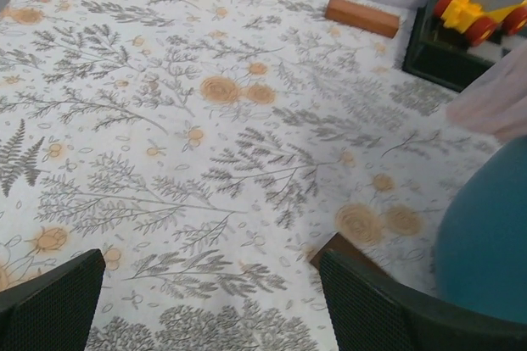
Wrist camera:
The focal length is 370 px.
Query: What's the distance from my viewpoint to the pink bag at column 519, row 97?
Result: about 180 millimeters
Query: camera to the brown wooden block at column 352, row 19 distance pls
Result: about 447 millimeters
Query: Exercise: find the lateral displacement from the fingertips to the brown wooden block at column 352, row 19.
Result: 167 millimeters right
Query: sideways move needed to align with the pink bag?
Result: 153 millimeters right
